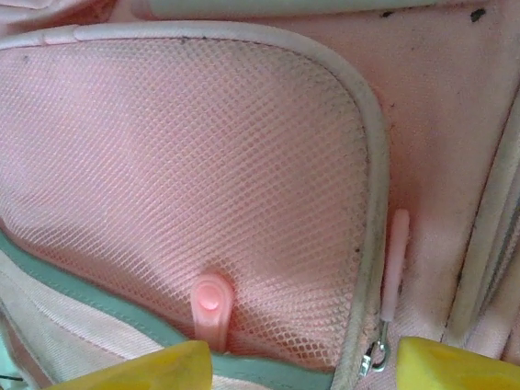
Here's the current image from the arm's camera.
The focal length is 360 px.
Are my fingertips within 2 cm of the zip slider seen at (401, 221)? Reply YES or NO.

NO

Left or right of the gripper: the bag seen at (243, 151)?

Left

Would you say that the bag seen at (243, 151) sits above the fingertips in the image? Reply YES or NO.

YES

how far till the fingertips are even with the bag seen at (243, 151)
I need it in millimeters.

Approximately 26 mm

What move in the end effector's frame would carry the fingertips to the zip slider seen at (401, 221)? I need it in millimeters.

Right by 27 mm, up by 29 mm, forward by 21 mm

